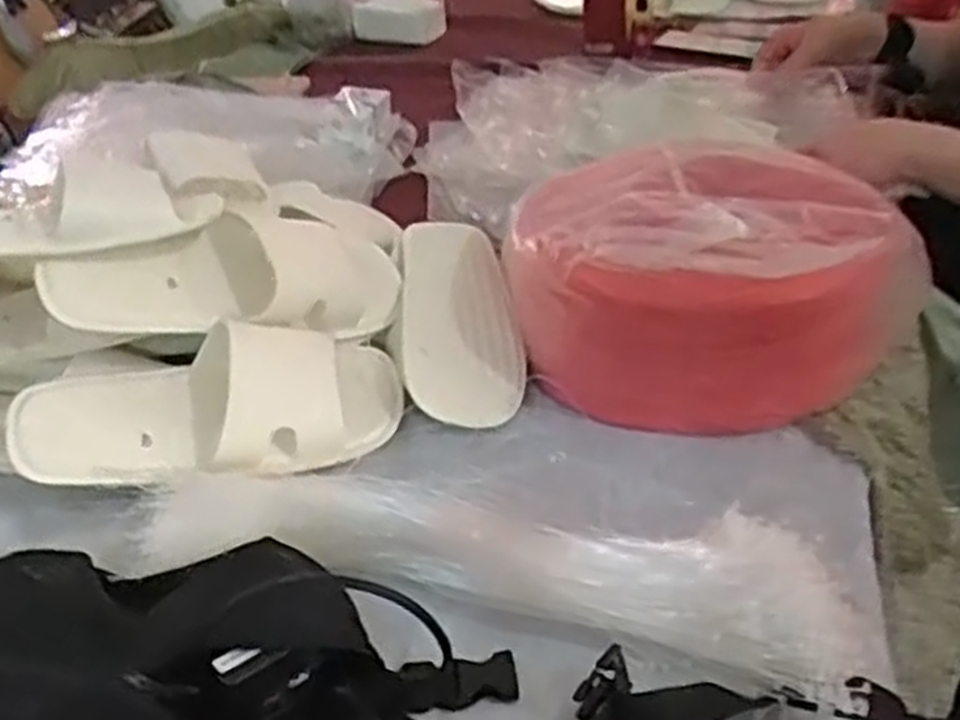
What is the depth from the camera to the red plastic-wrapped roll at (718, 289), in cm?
76.6
